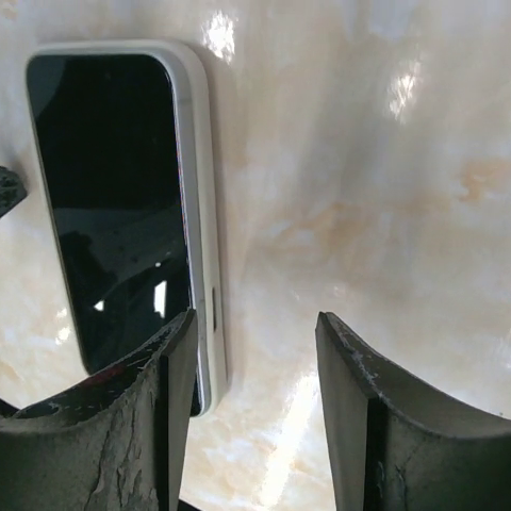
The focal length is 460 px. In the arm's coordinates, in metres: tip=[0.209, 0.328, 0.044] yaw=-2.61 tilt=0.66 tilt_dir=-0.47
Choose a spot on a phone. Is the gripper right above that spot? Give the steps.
Phone: pixel (117, 91)
Where the gripper would land: (289, 288)
Gap right in the picture ≈ -0.057 m
Gap up in the picture ≈ 0.071 m
Picture right, in the arm's axes = (cos(yaw), sin(yaw)) = (cos(-2.61), sin(-2.61)) = (-0.862, -0.507)
Picture up, in the arm's axes = (-sin(yaw), cos(yaw)) = (0.507, -0.862)
Move = gap right * picture right + gap up * picture up = -0.057 * (-0.862, -0.507) + 0.071 * (0.507, -0.862) = (0.085, -0.032) m
Goal = tip + move = (0.209, 0.328) + (0.085, -0.032) = (0.294, 0.296) m
Distance to move = sqrt(0.085^2 + (-0.032)^2) = 0.091 m
Lined up (within 0.02 m)? 0.091 >= 0.02, so no
